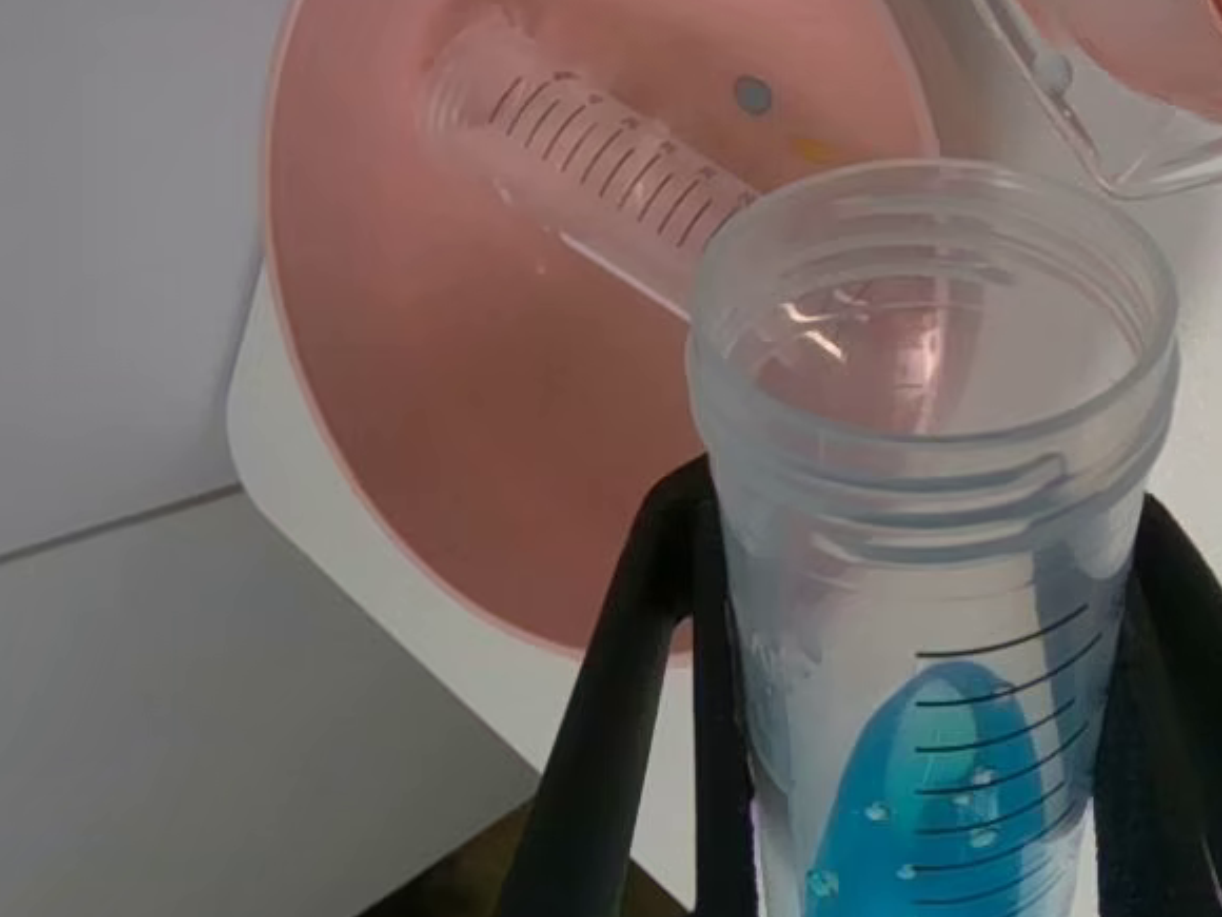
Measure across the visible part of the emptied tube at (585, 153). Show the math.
Real size ≈ 2.8 cm
Opposite edges: (538, 222), (621, 102)
Size in pixels = √((621 - 538)² + (222 - 102)²) = 146 px
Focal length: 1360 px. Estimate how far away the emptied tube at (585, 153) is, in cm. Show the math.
Depth = focal length · real size / size in pixels = 1360 · 2.8 / 146 = 26.1 cm
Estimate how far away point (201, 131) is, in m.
0.34
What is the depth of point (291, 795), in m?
0.64
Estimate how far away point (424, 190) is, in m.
0.29
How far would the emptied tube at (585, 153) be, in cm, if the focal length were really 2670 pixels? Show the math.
Depth = focal length · real size / size in pixels = 2670 · 2.8 / 146 = 51.2 cm
